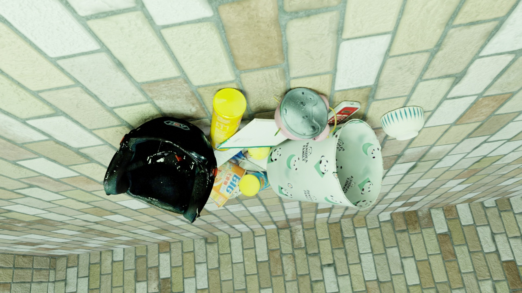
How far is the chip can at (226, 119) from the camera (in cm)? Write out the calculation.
Edge pixels: (230, 87), (224, 150)
Real span across the line of sight ≈ 14.9 cm
Span in pixels = √((230 - 224)² + (150 - 87)²) = 63 px
Focal length ≈ 370 px
Depth = focal length × real span / span in pixels = 370 × 14.9 / 63 = 87.5 cm
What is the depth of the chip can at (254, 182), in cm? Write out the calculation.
Edge pixels: (239, 188), (267, 180)
Real span across the line of sight ≈ 10.5 cm
Span in pixels = √((267 - 239)² + (188 - 180)²) = 29 px
Depth = focal length × real span / span in pixels = 370 × 10.5 / 29 = 134.0 cm
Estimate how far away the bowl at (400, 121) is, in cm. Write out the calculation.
Edge pixels: (380, 122), (424, 122)
Real span across the line of sight ≈ 12.3 cm
Span in pixels = 424 - 380 = 44 px
Depth = focal length × real span / span in pixels = 370 × 12.3 / 44 = 103.4 cm
